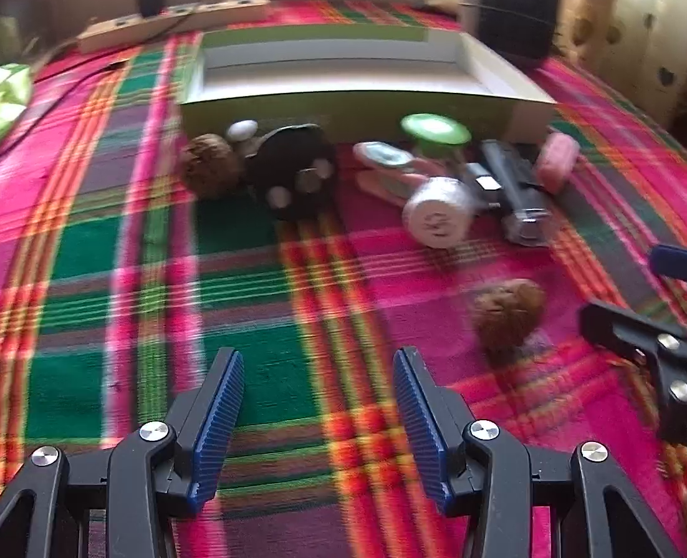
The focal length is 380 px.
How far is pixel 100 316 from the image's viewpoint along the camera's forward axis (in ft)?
0.420

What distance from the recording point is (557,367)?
0.131m

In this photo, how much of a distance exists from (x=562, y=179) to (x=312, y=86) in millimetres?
180

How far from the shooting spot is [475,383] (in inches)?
4.95

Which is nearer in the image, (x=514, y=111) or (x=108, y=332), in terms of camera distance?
(x=108, y=332)

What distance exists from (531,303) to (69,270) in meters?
0.192

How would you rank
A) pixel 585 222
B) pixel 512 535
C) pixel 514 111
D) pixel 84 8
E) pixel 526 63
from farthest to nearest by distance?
pixel 84 8
pixel 526 63
pixel 514 111
pixel 585 222
pixel 512 535

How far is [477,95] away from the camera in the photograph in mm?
202

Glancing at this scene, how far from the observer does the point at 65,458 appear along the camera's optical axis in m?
0.061

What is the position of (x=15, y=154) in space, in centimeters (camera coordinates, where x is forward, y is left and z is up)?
(19.4, 23.8, 8.8)

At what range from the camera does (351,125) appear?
0.202 metres

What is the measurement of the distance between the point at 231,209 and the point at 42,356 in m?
0.107

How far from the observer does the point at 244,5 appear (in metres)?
0.371

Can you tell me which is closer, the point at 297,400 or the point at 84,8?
the point at 297,400

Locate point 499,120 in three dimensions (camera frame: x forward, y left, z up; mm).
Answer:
(221, -103, 102)

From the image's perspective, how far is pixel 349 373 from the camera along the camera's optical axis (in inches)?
4.94

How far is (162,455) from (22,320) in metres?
0.111

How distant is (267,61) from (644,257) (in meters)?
0.313

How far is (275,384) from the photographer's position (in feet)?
0.396

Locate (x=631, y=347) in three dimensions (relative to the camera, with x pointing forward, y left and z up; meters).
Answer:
(0.126, -0.120, -0.030)

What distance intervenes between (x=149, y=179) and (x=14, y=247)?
8.5cm

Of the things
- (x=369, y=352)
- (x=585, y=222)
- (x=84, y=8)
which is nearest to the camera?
(x=369, y=352)

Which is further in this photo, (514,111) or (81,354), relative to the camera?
(514,111)
